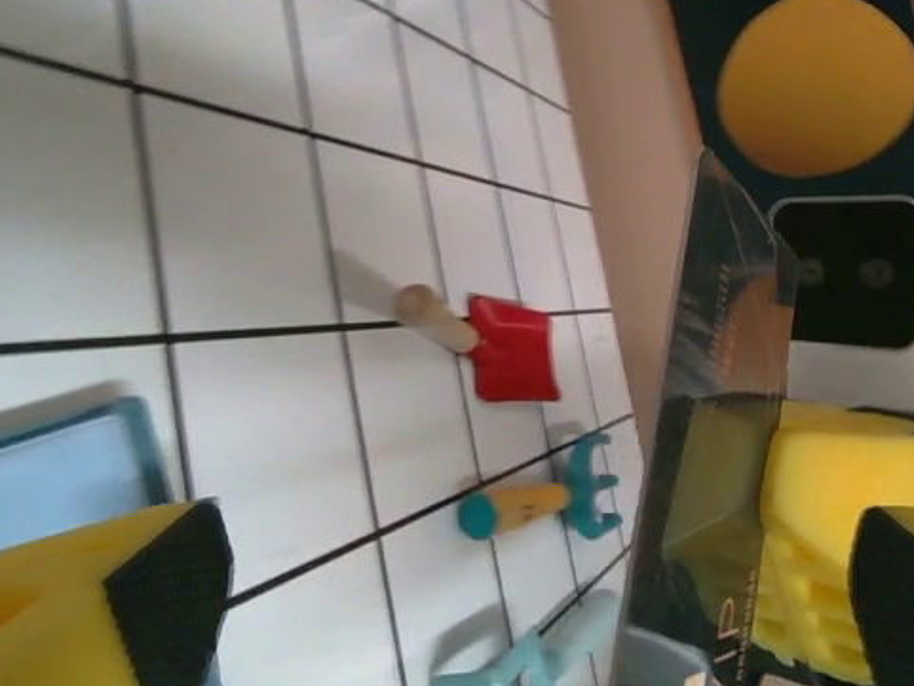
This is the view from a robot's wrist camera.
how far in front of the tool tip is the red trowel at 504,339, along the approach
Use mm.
350 mm

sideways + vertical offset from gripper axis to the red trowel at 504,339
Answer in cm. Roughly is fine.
2 cm to the left and 19 cm down

